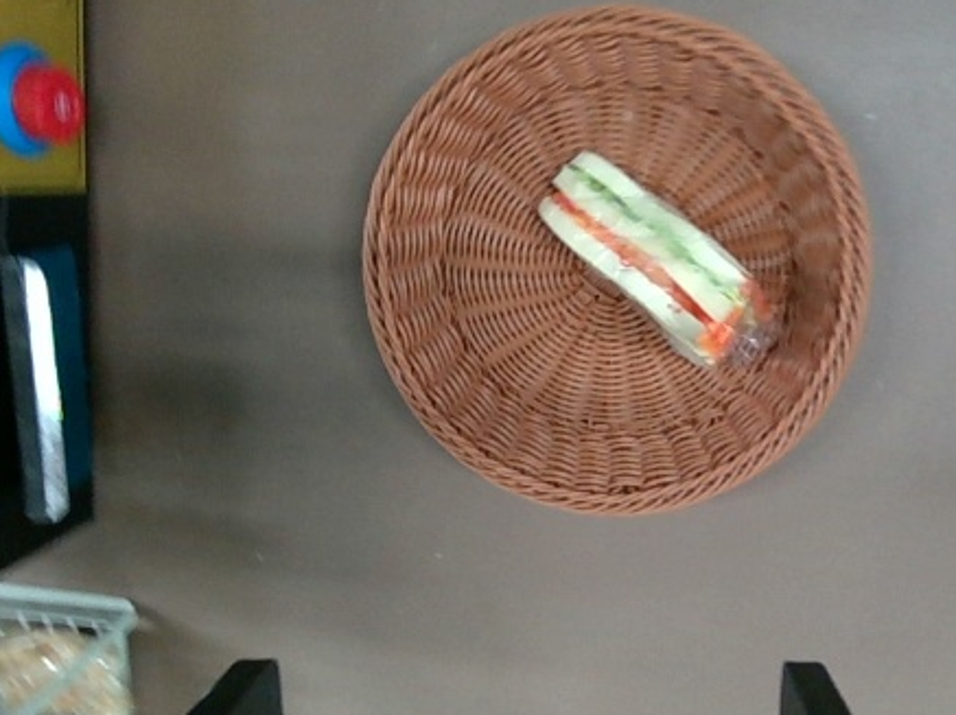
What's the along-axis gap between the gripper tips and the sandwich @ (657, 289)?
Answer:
Approximately 290 millimeters.
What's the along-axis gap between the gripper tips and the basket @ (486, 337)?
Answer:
Approximately 398 millimeters.
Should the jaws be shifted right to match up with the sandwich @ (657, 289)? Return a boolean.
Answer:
True
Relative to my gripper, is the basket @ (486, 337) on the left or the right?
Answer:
Left.
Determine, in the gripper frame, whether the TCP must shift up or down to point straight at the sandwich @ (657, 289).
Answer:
Up.
